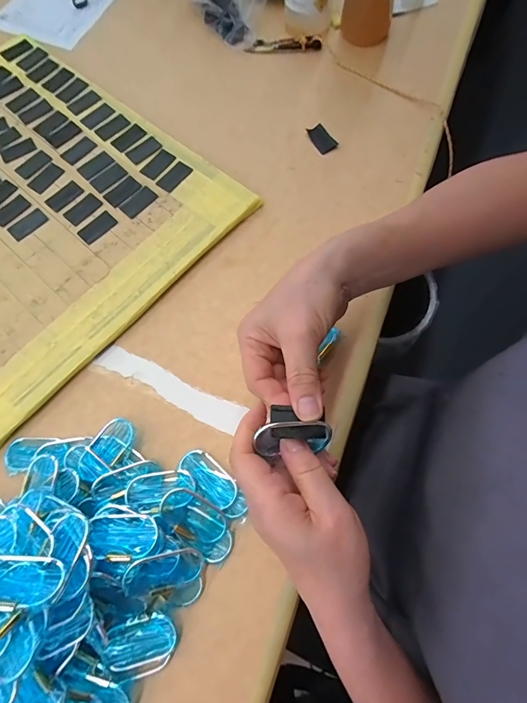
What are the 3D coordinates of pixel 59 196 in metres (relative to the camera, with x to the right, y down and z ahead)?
(-0.240, -0.183, 0.430)

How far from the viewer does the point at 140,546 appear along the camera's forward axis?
10.92 inches

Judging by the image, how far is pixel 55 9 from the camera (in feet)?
1.806

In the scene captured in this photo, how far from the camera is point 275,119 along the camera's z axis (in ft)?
1.522

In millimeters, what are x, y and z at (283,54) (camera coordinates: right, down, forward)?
(27, -407, 501)

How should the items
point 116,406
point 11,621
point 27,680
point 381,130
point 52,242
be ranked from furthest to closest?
point 381,130 > point 52,242 > point 116,406 > point 27,680 > point 11,621

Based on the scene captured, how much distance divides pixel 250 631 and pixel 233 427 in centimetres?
15.7

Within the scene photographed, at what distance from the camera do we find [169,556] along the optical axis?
0.282m

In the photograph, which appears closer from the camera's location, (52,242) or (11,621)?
(11,621)

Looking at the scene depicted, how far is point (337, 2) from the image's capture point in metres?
0.508

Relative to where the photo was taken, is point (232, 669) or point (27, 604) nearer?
point (27, 604)

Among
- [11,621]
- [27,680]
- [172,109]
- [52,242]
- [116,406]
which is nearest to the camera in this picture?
[11,621]

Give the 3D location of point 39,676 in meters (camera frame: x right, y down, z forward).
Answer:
(-0.158, 0.229, 0.258)

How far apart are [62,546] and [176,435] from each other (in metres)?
0.118

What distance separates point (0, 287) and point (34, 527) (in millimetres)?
259

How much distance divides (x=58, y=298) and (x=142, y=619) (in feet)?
1.011

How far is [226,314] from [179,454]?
0.144 m

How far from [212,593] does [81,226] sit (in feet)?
1.296

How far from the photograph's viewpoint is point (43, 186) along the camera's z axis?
0.436 meters

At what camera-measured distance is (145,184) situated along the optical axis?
0.431 metres

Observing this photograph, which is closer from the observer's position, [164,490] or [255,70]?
[164,490]

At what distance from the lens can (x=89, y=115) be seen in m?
0.472

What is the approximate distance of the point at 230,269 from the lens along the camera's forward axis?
39.3 cm
